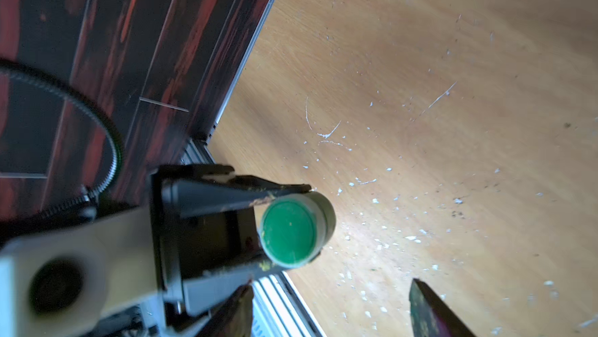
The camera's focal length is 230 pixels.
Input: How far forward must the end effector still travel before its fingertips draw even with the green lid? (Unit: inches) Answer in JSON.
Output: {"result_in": 0.8}
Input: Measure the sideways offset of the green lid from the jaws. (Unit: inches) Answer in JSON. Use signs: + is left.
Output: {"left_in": 0.7}
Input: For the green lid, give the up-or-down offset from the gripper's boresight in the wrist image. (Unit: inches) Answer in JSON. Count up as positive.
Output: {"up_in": 0.7}
